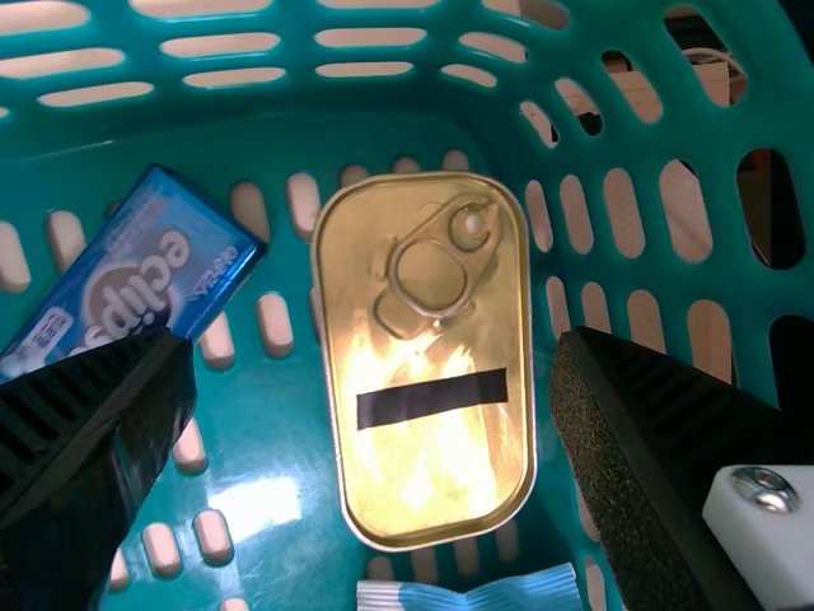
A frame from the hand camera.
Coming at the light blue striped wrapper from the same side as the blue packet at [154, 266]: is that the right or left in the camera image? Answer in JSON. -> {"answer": "left"}
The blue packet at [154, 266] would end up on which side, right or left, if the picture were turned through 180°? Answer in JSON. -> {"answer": "right"}
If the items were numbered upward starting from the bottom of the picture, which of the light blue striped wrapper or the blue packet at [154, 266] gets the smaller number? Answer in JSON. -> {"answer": "the light blue striped wrapper"}
